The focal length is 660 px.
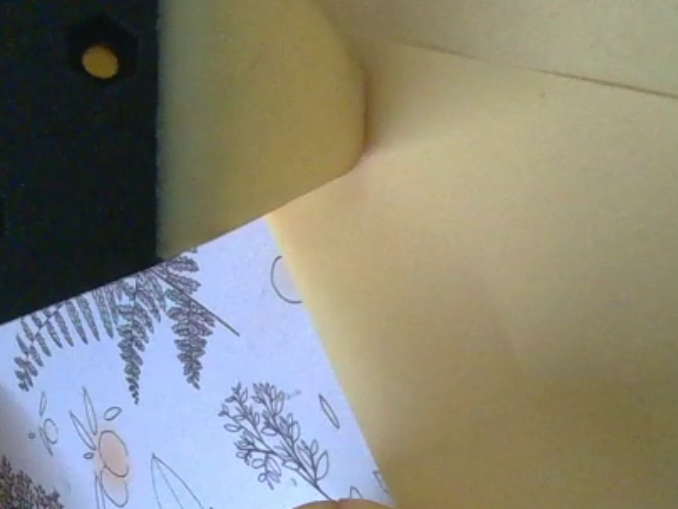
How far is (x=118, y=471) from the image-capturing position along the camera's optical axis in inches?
5.42

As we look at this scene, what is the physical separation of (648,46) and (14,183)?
0.063 m

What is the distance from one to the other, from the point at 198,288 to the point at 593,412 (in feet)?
0.224

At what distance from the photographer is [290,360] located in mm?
105

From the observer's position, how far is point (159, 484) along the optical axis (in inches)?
5.11

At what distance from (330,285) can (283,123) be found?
34 millimetres

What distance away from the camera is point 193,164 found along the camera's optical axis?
0.059m

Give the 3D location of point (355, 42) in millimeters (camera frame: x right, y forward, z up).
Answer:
(2, 90, 29)

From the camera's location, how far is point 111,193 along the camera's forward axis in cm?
5.5

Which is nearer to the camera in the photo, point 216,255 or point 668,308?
point 668,308

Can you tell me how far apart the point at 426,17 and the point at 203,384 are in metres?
0.073

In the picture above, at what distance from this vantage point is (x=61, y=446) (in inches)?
5.92

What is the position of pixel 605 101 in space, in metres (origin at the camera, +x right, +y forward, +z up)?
(0.029, 0.072, 0.017)

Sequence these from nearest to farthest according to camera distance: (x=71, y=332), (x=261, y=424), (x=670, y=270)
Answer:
1. (x=670, y=270)
2. (x=261, y=424)
3. (x=71, y=332)

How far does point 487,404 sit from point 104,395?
0.087 m

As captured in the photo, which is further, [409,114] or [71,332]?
[71,332]

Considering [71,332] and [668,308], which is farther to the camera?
[71,332]

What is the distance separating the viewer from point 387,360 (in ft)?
0.306

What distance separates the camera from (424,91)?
0.085 metres

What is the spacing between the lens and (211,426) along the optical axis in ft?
0.387

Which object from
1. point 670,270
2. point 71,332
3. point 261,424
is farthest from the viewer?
point 71,332

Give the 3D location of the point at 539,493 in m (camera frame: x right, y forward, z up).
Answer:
(0.025, 0.081, -0.030)

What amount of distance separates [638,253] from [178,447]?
91 millimetres
